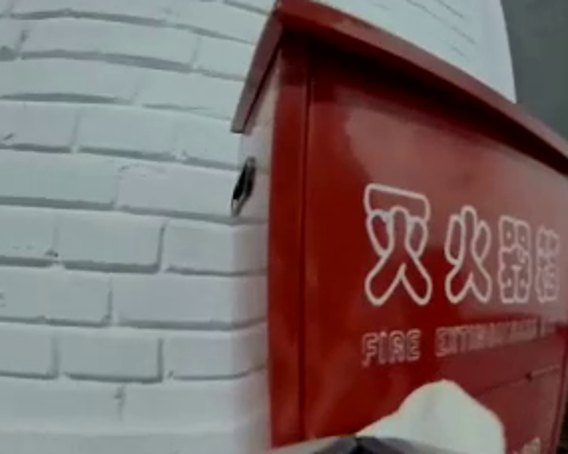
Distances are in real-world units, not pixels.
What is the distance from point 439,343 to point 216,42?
1.481 feet

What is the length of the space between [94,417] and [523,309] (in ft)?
1.502

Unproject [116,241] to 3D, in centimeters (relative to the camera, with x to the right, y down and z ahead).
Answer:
(-19.4, 1.2, 33.9)

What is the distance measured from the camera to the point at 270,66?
0.186 metres

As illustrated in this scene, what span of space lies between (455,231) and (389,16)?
524 millimetres

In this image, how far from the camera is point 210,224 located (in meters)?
0.371

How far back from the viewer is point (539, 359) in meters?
0.195

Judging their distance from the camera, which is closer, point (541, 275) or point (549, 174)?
point (541, 275)

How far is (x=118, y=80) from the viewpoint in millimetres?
362

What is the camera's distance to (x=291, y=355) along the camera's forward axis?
136mm

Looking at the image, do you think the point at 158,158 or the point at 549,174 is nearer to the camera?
the point at 549,174

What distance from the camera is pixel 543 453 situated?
0.185 metres

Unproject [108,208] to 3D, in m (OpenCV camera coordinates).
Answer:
(-0.204, -0.027, 0.342)

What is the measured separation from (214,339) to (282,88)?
287 mm

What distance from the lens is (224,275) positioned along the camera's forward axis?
363 mm

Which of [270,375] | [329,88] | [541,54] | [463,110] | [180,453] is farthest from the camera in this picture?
[541,54]

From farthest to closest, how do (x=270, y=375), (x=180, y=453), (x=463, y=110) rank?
(x=180, y=453) → (x=463, y=110) → (x=270, y=375)

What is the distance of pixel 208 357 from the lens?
337mm

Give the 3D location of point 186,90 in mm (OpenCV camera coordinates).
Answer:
(-127, -176, 385)

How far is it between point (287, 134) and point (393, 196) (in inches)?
2.69

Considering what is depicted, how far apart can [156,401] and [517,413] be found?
38.3 cm

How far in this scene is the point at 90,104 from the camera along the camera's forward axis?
34.9 centimetres

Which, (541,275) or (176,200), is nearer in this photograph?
(541,275)
